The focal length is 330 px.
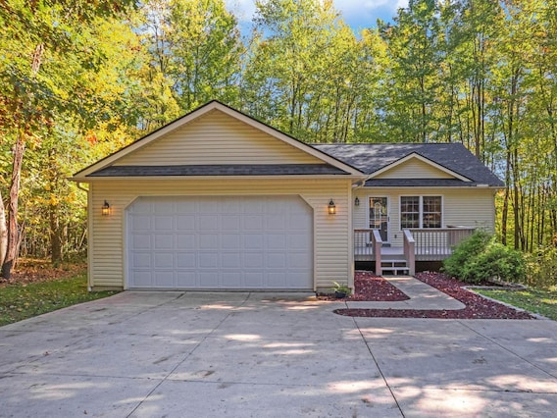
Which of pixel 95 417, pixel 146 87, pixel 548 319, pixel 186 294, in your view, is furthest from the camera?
pixel 146 87

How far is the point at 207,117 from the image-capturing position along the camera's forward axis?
8606mm

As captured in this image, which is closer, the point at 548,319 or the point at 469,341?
the point at 469,341

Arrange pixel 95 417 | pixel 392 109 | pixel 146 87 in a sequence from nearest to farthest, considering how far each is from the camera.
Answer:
pixel 95 417 → pixel 146 87 → pixel 392 109

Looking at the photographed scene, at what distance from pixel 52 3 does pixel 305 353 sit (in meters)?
7.94

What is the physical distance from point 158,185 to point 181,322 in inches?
152

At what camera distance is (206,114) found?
8583 millimetres

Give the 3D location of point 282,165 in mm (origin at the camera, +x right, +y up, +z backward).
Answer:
(118, 1093, -8328)

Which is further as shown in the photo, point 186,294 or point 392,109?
point 392,109

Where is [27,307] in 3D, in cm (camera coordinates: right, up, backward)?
(-510, -201, -695)

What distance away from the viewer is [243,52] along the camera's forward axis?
75.0ft

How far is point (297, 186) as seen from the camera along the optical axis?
8.11 meters

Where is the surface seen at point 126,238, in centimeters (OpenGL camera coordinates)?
(-380, -75, -844)

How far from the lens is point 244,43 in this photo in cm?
2300

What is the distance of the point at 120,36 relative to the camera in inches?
492

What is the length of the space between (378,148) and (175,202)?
10756mm

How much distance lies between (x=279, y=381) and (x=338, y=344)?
135 centimetres

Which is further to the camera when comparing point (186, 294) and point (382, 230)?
point (382, 230)

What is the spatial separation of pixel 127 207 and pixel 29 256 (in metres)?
11.8

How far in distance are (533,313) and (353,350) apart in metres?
4.33

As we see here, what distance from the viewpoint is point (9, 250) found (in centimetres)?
1048

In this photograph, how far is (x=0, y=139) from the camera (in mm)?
10009

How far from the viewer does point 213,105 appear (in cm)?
849
